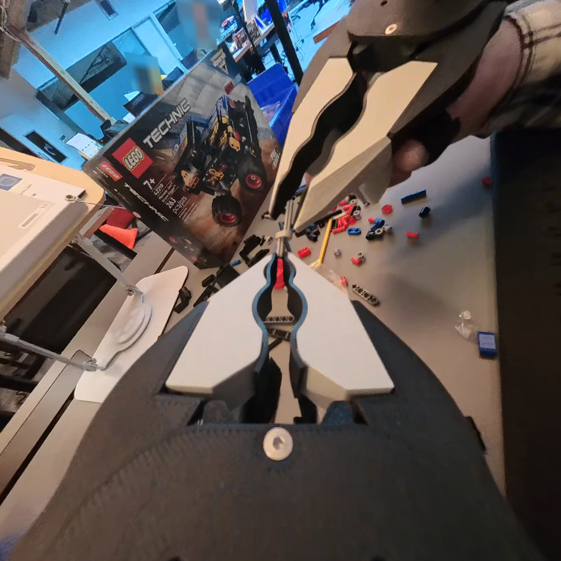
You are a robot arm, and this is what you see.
Operator: Which one is more distant from the lens: the point at (330, 336) or the point at (41, 392)?
Robot: the point at (41, 392)
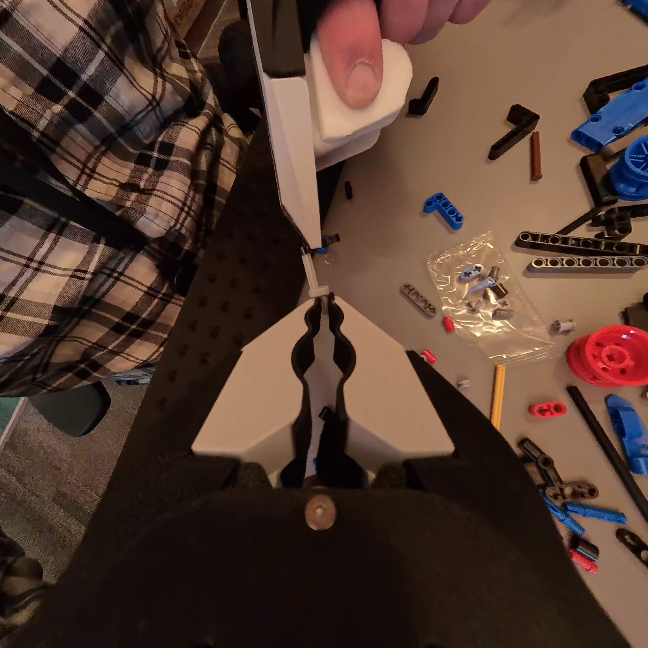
Operator: Which one is more distant from the lens: the point at (498, 406) or the point at (301, 334)?
Robot: the point at (498, 406)
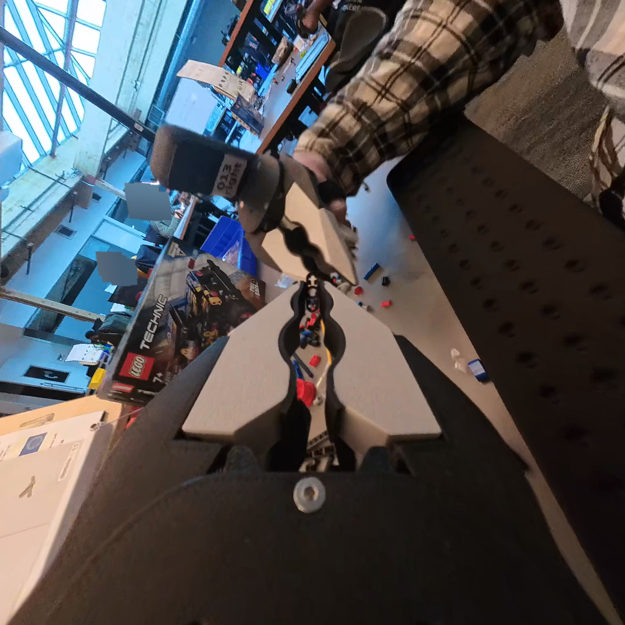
Operator: Which one is more distant from the lens: the point at (117, 412) or the point at (455, 227)?
Robot: the point at (117, 412)
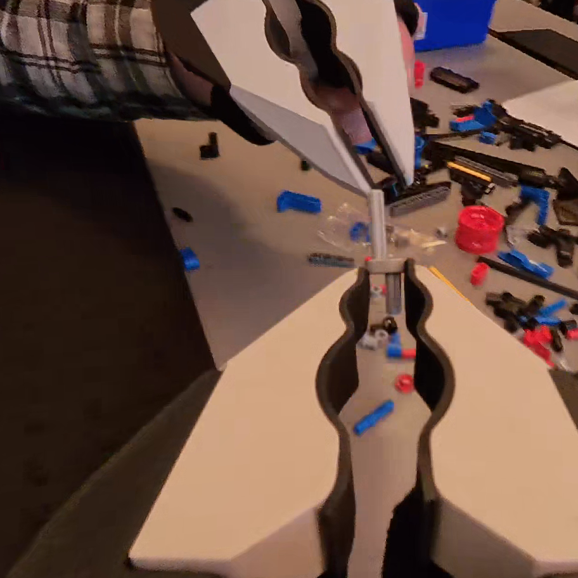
Operator: Which one is more distant from the lens: the point at (29, 258) or the point at (453, 11)?
Robot: the point at (453, 11)
